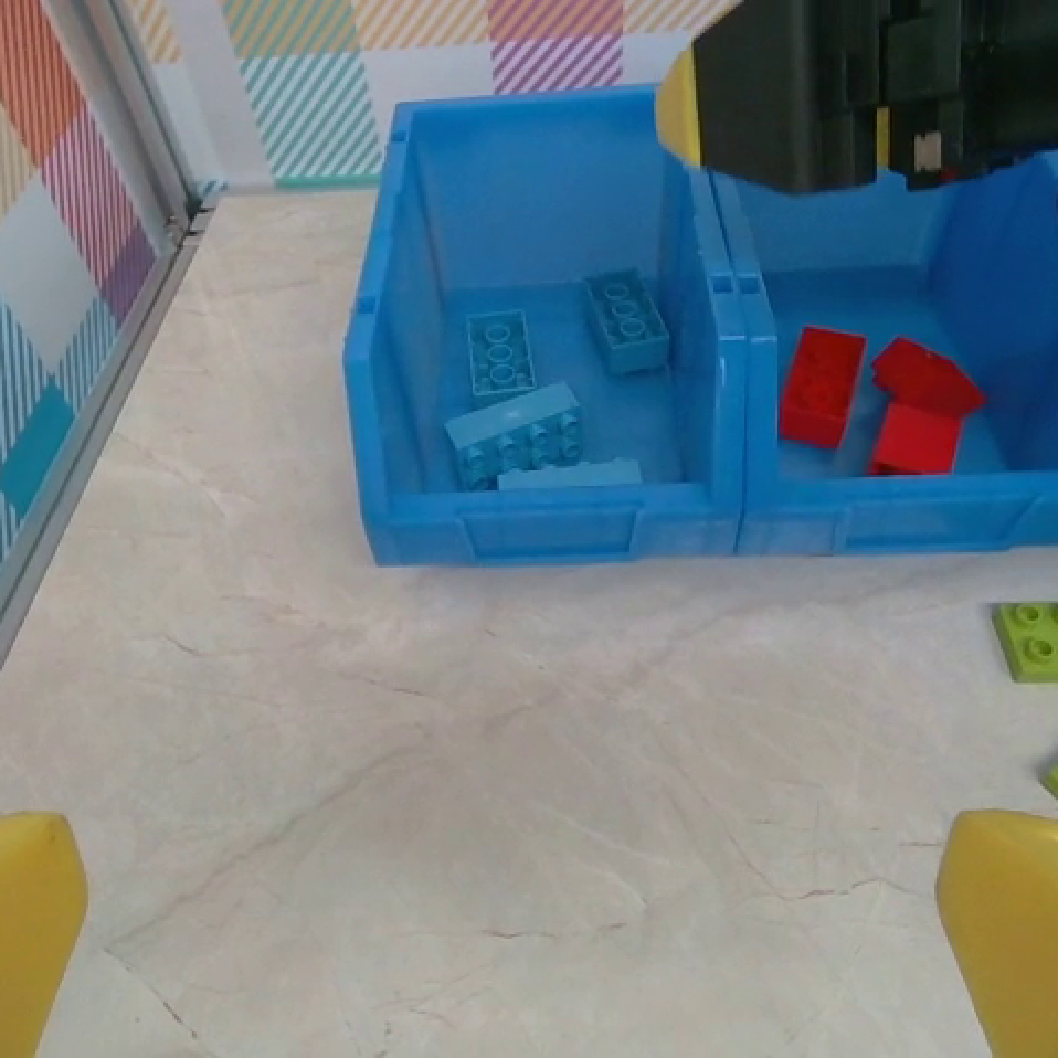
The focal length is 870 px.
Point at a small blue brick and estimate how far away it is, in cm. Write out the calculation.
Location: (630, 328)
Endpoints: (594, 330), (658, 314)
Size in the image = sqrt((658 - 594)^2 + (330 - 314)^2) = 66 px
Physical size: about 3.6 cm
Distance from the camera = focal length * physical size / size in the image = 870 * 3.6 / 66 = 47.5 cm
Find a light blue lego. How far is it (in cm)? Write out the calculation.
Location: (531, 429)
Endpoints: (455, 456), (582, 418)
Size in the image = sqrt((582 - 455)^2 + (456 - 418)^2) = 133 px
Physical size: about 6.2 cm
Distance from the camera = focal length * physical size / size in the image = 870 * 6.2 / 133 = 40.6 cm
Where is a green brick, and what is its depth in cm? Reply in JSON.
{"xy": [1052, 639], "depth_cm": 34.4}
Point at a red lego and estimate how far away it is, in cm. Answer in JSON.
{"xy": [816, 400], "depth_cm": 41.2}
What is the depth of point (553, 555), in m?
0.370
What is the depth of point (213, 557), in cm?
41.9
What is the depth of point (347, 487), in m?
0.439
